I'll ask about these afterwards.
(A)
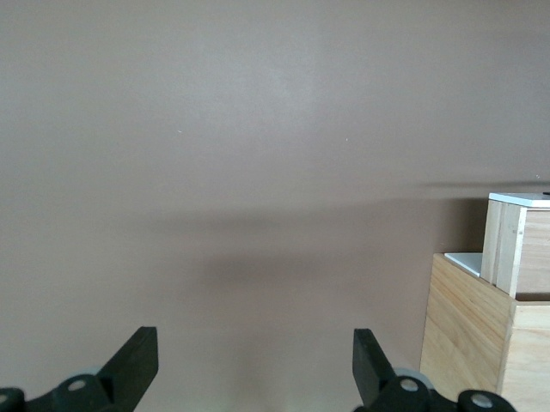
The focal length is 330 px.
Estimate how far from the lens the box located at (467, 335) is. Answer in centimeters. 51
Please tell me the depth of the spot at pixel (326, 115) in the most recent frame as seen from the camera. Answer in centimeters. 55
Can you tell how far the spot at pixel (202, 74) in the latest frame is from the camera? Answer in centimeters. 53
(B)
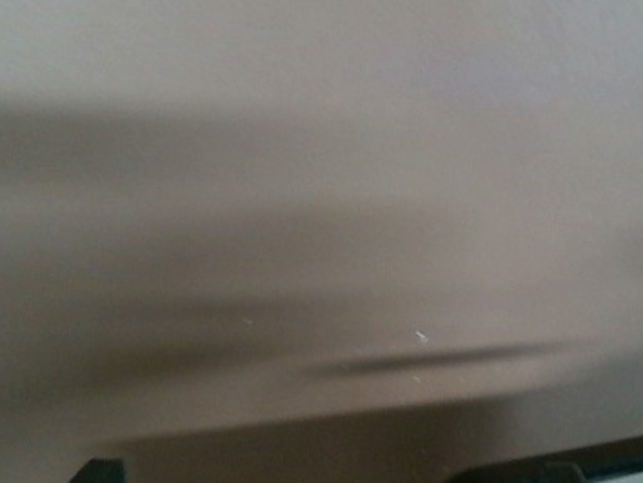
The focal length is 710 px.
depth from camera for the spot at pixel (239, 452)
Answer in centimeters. 36
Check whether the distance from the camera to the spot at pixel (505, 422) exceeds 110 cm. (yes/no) No
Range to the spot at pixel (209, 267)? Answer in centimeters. 32
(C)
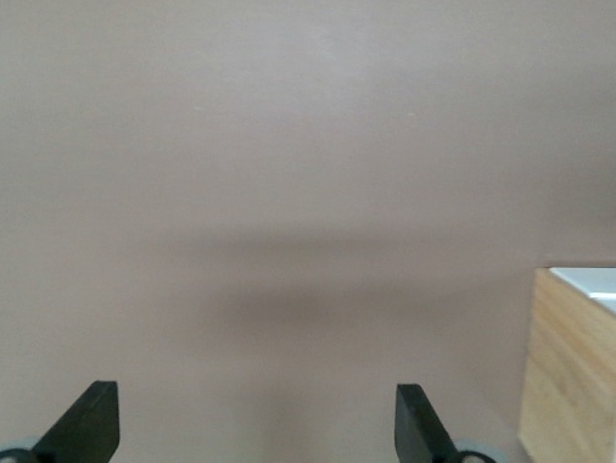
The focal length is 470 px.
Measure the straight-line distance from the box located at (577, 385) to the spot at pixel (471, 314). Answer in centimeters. 16
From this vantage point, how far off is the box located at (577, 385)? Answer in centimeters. 54
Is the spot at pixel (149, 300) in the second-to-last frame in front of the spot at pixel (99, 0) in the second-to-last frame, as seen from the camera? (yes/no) No
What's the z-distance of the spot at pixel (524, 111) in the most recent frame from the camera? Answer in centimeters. 60
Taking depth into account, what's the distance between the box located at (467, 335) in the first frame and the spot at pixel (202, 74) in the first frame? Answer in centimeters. 58
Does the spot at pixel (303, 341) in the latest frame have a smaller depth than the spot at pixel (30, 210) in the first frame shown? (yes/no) No
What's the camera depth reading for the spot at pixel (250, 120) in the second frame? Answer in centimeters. 31
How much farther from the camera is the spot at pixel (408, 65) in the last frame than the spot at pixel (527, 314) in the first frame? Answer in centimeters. 18
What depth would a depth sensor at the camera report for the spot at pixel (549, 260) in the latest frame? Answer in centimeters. 64
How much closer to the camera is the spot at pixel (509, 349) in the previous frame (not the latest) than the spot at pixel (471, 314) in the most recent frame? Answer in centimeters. 25
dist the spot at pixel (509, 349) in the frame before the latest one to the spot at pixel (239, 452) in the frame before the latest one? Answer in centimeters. 17
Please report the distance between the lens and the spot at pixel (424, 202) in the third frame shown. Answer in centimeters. 63
